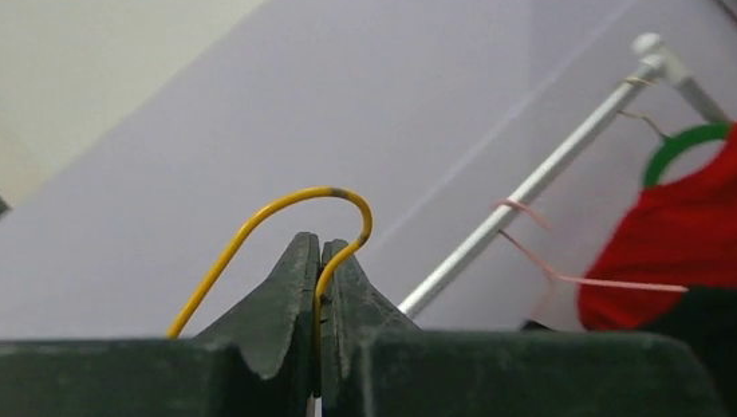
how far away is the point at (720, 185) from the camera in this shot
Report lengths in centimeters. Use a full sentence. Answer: The z-distance from the camera to the point at (720, 185) is 65.2 cm.
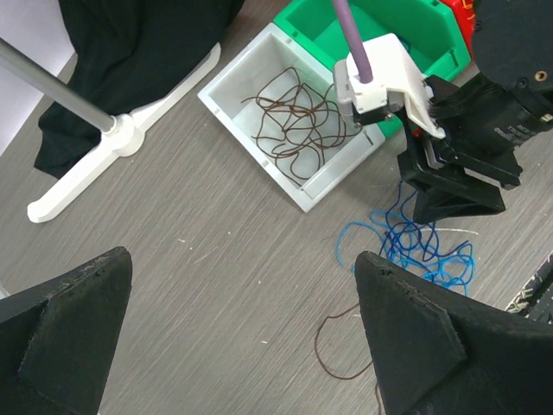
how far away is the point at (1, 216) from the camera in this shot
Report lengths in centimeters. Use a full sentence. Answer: The z-distance from the camera to the point at (1, 216) is 56.8 cm.
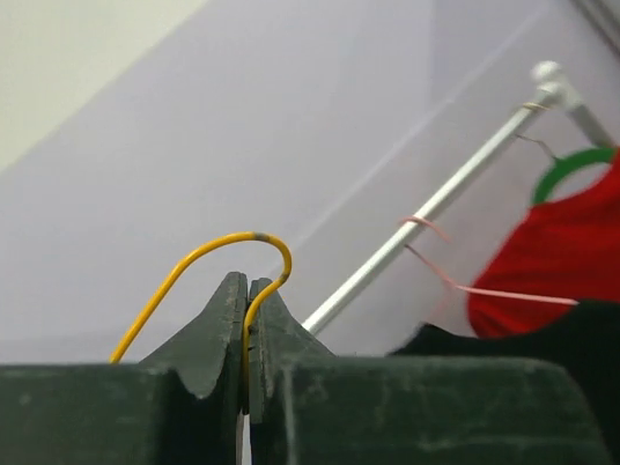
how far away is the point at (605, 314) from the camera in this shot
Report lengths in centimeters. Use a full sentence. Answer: The z-distance from the camera to the point at (605, 314) is 50.2 cm.
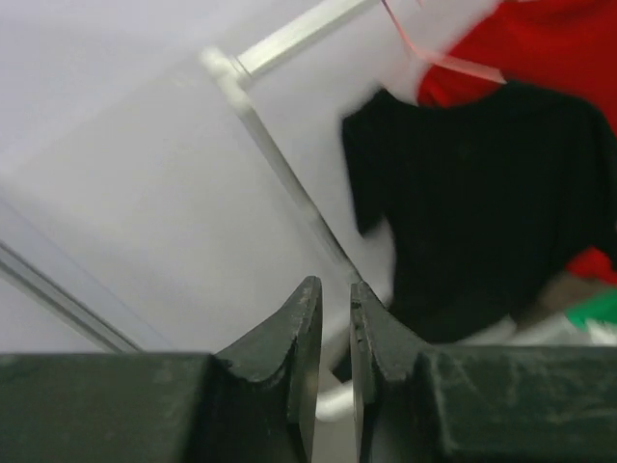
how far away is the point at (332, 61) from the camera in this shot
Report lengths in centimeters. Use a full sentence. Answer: The z-distance from the camera to the point at (332, 61) is 66.7 cm.
